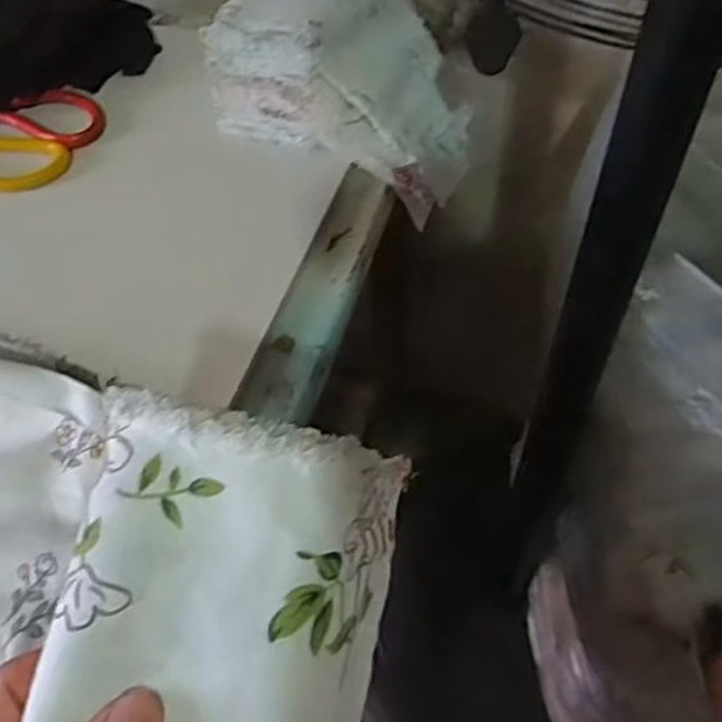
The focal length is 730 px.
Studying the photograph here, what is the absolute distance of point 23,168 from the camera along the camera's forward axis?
1.607 feet

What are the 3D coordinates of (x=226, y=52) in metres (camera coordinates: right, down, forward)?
(-0.092, -0.211, 0.466)

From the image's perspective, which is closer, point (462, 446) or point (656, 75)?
point (656, 75)

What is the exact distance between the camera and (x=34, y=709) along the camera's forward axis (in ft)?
0.73

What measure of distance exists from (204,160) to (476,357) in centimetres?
46.7

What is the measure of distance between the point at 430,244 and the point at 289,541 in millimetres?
617

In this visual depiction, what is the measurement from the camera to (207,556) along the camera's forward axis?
22.9 cm

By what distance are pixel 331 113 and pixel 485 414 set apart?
0.51m

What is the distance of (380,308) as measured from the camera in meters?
0.89

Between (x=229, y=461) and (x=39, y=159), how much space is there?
1.210ft

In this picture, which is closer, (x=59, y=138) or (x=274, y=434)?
(x=274, y=434)

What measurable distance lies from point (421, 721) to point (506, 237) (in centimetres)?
55.3

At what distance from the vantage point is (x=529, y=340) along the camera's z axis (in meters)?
0.82

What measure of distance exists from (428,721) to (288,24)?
2.522 feet

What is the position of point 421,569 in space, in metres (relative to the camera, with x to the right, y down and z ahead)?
(0.072, 0.243, 0.931)

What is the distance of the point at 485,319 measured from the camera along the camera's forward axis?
0.83 m

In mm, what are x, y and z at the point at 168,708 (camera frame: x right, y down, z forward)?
(-57, 100, 230)

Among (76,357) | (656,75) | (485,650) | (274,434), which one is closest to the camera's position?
(274,434)

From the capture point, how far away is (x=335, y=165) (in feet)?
1.59

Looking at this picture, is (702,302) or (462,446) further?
(462,446)

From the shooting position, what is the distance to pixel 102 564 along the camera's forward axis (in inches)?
8.91

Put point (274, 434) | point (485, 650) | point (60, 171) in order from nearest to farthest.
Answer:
point (274, 434), point (60, 171), point (485, 650)

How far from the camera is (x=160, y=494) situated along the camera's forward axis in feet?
0.75
